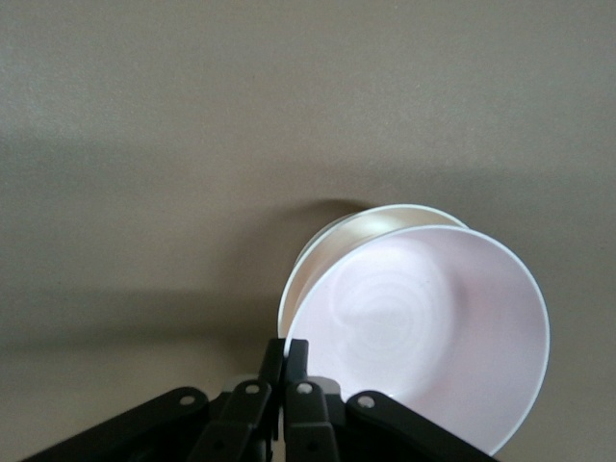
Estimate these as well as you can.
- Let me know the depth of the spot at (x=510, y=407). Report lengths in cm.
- In this image, the depth of the spot at (x=510, y=407) is roughly 17.1 cm.
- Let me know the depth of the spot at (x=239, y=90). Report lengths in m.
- From where the picture was taken, the spot at (x=239, y=90) is about 0.193 m away.
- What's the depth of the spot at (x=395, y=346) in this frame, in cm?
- The spot at (x=395, y=346) sits 21.0 cm from the camera.
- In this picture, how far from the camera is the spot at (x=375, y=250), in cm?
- The distance between the lens and the spot at (x=375, y=250) is 19.7 cm.
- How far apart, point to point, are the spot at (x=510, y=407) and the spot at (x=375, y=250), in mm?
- As the crow flies, the spot at (x=510, y=407) to the spot at (x=375, y=250) is 96 mm.
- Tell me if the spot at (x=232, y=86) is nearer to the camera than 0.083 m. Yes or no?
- no
